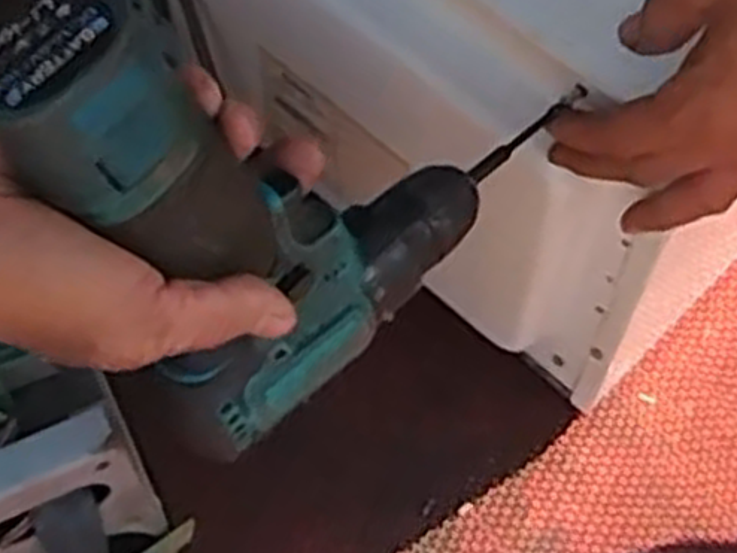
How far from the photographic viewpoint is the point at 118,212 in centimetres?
33.4

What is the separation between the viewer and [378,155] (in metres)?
0.649

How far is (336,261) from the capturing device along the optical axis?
42.8 cm

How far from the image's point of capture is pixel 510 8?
1.755ft

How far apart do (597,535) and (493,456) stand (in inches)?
3.21

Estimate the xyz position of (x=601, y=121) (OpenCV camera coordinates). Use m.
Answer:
(0.098, -0.065, 0.472)

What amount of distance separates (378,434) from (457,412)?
0.175 ft

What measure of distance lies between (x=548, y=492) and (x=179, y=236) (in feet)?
1.425

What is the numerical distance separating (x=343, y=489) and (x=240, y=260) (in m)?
0.358

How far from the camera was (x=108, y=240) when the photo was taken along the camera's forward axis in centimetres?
34.1

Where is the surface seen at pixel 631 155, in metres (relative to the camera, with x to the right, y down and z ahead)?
(0.109, -0.050, 0.465)

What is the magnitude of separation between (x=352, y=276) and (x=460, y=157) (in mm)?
197

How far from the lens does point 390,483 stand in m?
0.719

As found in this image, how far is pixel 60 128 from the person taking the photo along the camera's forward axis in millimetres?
305

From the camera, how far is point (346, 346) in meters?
0.438

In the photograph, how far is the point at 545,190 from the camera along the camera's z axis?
54.6 cm

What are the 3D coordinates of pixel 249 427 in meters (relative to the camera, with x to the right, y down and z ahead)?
(-0.044, 0.056, 0.422)
